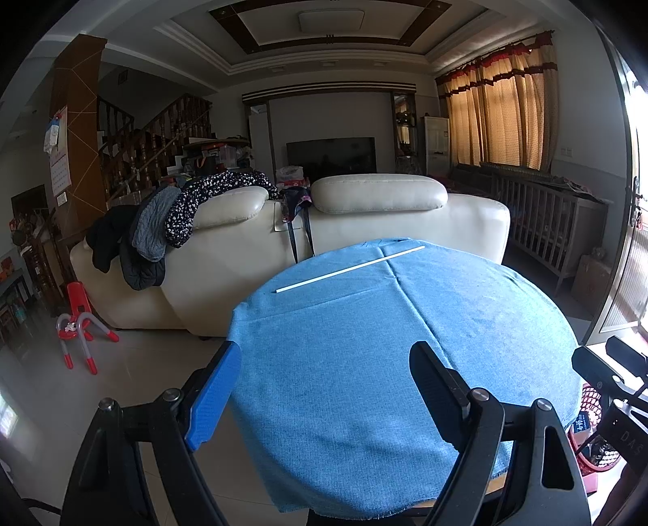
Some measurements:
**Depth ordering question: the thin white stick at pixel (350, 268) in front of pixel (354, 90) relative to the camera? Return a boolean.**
true

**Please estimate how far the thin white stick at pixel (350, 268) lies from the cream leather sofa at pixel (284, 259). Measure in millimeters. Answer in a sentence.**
A string stretched from the thin white stick at pixel (350, 268) to the cream leather sofa at pixel (284, 259) would measure 319 millimeters.

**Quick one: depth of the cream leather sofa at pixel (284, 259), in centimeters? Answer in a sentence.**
In this image, the depth of the cream leather sofa at pixel (284, 259) is roughly 96.4 centimeters.

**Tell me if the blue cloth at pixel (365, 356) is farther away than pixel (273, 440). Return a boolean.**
true

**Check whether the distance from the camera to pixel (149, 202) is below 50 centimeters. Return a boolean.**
false

